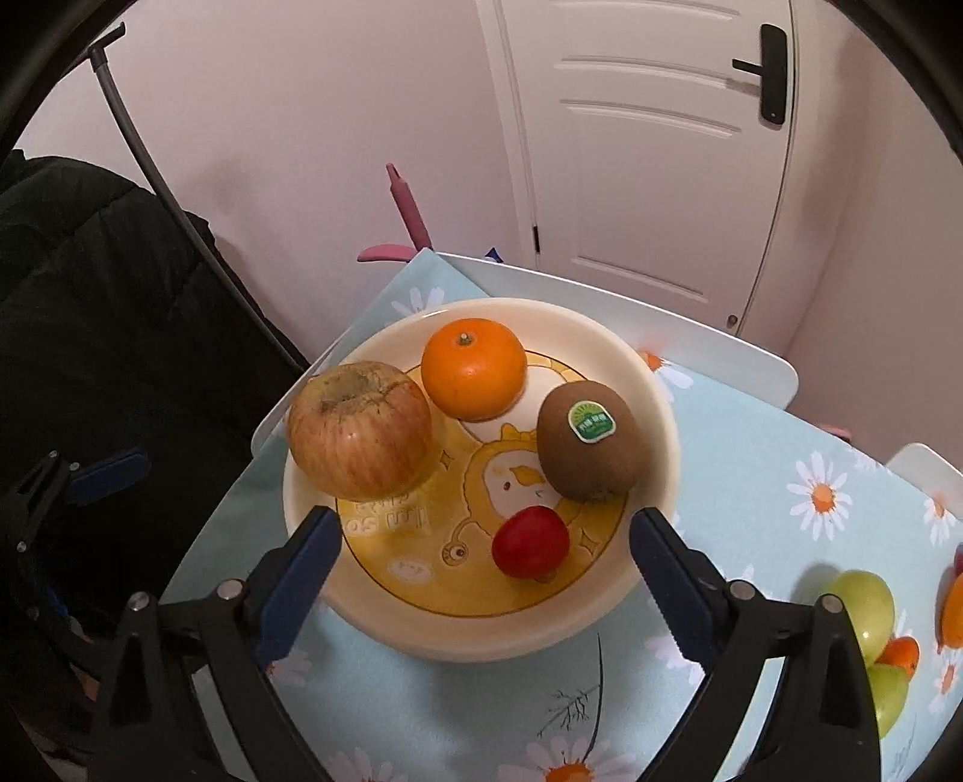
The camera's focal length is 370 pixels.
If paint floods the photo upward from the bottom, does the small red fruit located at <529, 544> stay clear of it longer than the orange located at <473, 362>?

no

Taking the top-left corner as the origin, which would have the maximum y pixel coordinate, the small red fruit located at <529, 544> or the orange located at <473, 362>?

the small red fruit

